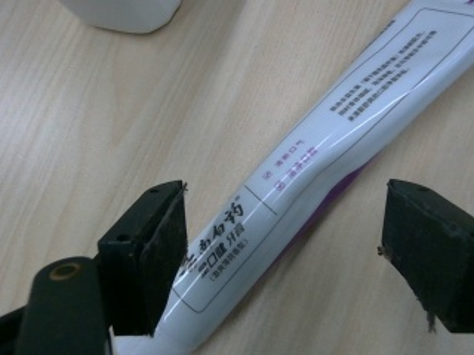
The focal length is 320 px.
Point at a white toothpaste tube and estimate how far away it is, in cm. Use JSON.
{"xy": [440, 33], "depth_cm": 12.2}
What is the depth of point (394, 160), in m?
0.135
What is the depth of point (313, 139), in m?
0.116
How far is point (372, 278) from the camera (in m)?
0.127
